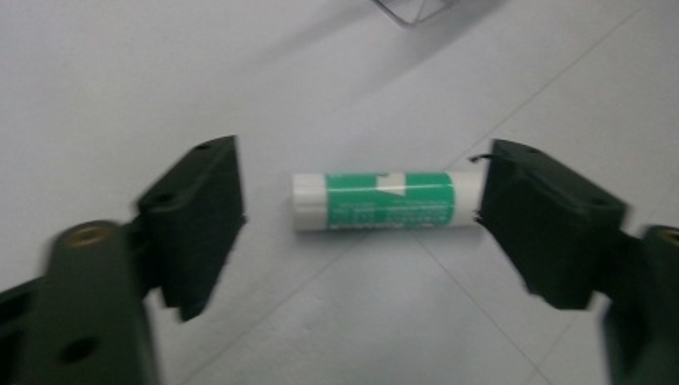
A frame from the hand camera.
(1) From the viewpoint of this shot, is the spot at pixel column 25, row 301 under 6 inches away? True or false?
Solution: true
(2) What depth does the camera see the spot at pixel column 480, row 310 at? A rough figure will do. Don't use digits.
Solution: six inches
(3) Give me the depth of the spot at pixel column 451, row 178. A rough figure will do. Don't use digits.
Solution: six inches
